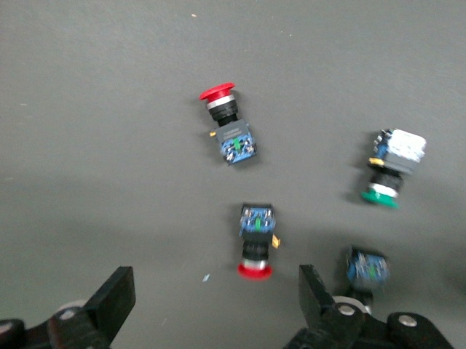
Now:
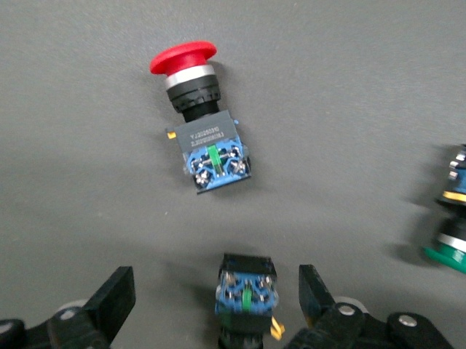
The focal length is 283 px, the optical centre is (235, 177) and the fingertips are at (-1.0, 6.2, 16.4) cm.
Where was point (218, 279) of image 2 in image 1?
[241, 214]
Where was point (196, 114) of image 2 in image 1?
[225, 121]
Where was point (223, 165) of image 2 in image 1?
[241, 148]
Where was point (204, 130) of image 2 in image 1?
[230, 130]
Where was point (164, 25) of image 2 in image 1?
[204, 70]
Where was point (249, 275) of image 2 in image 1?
[259, 210]
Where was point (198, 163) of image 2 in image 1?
[228, 148]
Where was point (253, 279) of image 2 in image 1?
[261, 212]
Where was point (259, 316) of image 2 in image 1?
[265, 233]
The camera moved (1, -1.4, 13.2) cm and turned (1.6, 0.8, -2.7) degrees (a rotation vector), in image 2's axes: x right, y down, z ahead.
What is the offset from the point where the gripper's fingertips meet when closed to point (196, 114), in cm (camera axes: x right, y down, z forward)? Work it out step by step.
In image 1: (225, 121)
Lens distortion: small
Corrected for the turn = (225, 121) rotated by (-1.6, -0.8, 2.7) degrees = (224, 129)
Shift in x = 224 - 196 = 28 px
Pixels from centre = 224 - 235 = -11 px
Depth = (focal length * move right - pixels from centre * move ahead) / shift = (283 * 1 - (-11) * 13.2) / 28 = (283 - (-145.2)) / 28 = 428.2 / 28 = 15.3 cm
Right of the camera = (x - centre x) * depth / focal length = (196 - 235) * 15.3 / 283 = -2.1 cm
Down from the camera = (y - centre y) * depth / focal length = (114 - 177) * 15.3 / 283 = -3.4 cm
Offset = (right, down, depth) - fingertips = (-2.1, -3.4, 15.3) - (-1.0, 6.2, 16.4) = (-1.1, -9.6, -1.1) cm
Between the fingers? no
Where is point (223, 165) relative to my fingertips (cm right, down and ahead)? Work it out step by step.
In image 1: (241, 148)
Lens distortion: small
Corrected for the turn = (241, 148) rotated by (-1.6, -0.8, 2.7) degrees = (238, 156)
Shift in x = 238 - 223 = 15 px
Pixels from centre = 238 - 235 = 3 px
Depth = (focal length * move right - pixels from centre * move ahead) / shift = (283 * 1 - 3 * 13.2) / 15 = (283 - 39.6) / 15 = 243.4 / 15 = 16.2 cm
Right of the camera = (x - centre x) * depth / focal length = (223 - 235) * 16.2 / 283 = -0.7 cm
Down from the camera = (y - centre y) * depth / focal length = (165 - 177) * 16.2 / 283 = -0.7 cm
Offset = (right, down, depth) - fingertips = (-0.7, -0.7, 16.2) - (-1.0, 6.2, 16.4) = (0.3, -6.9, -0.2) cm
Between the fingers? no
